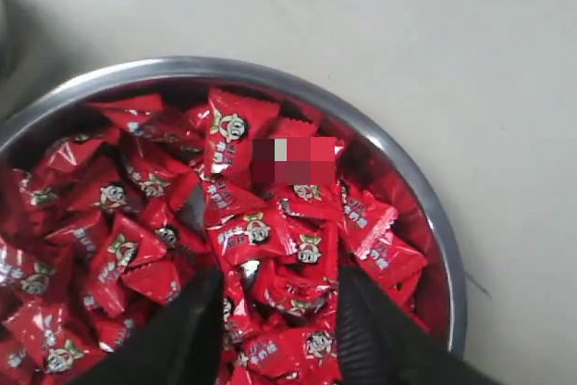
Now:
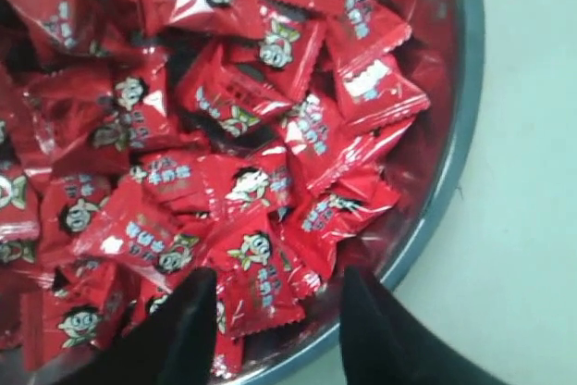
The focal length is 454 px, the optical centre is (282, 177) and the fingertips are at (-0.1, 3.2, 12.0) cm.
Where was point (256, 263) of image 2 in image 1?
out of view
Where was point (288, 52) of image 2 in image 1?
[317, 251]
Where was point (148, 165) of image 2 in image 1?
[248, 350]
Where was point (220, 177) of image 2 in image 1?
[297, 345]
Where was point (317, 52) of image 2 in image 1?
[336, 245]
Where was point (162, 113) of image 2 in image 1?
[246, 316]
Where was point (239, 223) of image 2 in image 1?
[320, 377]
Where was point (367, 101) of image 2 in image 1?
[383, 268]
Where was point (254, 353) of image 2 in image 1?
out of view
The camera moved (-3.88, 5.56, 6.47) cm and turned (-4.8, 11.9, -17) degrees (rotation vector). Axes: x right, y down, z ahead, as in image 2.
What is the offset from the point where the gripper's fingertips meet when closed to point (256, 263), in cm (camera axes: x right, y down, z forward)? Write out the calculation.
Match in image 1: out of view, so can't triangulate
Depth ~ 15.1 cm
Right of the camera = (x - centre x) * depth / focal length = (256 - 282) * 15.1 / 454 = -0.9 cm
Down from the camera = (y - centre y) * depth / focal length = (263 - 177) * 15.1 / 454 = 2.9 cm
From the fingertips = (right, down, depth) - fingertips = (-0.9, 2.9, 15.1) - (-0.1, 3.2, 12.0) = (-0.8, -0.3, 3.1) cm
If I closed now, would that point be between the fingertips? no
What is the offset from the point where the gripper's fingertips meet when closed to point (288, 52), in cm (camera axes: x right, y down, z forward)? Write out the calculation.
Match in image 1: (317, 251)
Lens distortion: small
Corrected for the turn = (317, 251) rotated by (4.8, -11.9, 17) degrees = (206, 206)
Shift in y = 206 - 52 = 154 px
Pixels from centre = 206 - 177 = 29 px
Depth = (focal length * move down - pixels from centre * move ahead) / shift = (454 * 5.56 - 29 * 6.47) / 154 = (2524.24 - 187.63) / 154 = 2336.61 / 154 = 15.2 cm
Right of the camera = (x - centre x) * depth / focal length = (288 - 282) * 15.2 / 454 = 0.2 cm
Down from the camera = (y - centre y) * depth / focal length = (52 - 177) * 15.2 / 454 = -4.2 cm
From the fingertips = (right, down, depth) - fingertips = (0.2, -4.2, 15.2) - (-0.1, 3.2, 12.0) = (0.3, -7.4, 3.2) cm
If I closed now, would that point be between the fingertips? no
